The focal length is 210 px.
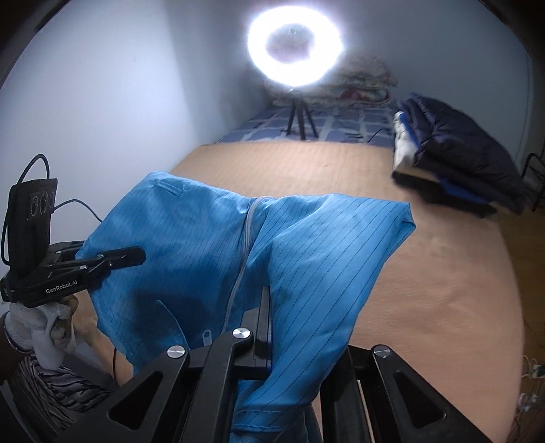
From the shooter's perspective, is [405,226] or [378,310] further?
[378,310]

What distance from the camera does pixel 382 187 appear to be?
1.344 feet

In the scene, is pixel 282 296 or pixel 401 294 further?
pixel 401 294

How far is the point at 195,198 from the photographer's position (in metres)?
0.189

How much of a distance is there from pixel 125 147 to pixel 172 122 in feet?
0.711

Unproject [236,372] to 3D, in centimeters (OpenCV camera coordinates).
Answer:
(-1.4, 5.1, 6.3)

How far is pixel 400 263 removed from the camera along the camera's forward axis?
0.279 m

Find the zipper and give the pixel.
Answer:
[247,231]

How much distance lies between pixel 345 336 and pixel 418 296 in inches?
9.87

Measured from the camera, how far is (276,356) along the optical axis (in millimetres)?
71

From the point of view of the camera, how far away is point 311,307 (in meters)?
0.078

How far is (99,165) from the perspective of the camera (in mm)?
434

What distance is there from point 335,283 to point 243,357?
0.153 feet

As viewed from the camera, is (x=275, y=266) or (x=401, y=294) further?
(x=401, y=294)

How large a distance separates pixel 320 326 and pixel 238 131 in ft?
3.216

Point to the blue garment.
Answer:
(324, 245)

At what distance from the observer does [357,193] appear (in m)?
0.416

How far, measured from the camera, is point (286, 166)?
0.551 m

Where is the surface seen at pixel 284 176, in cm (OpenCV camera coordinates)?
(2.8, -14.7, 51.9)
